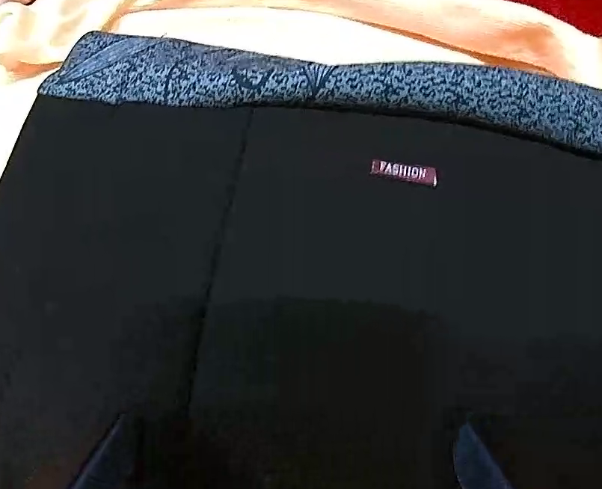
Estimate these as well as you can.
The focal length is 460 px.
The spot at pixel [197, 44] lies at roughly 18.0 cm from the camera.
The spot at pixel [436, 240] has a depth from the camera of 14.3 cm.
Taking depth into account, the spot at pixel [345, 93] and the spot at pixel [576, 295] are 10.8 cm apart.
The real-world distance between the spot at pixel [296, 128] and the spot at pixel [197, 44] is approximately 6.4 cm.
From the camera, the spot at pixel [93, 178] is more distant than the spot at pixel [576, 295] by 2.6 cm.
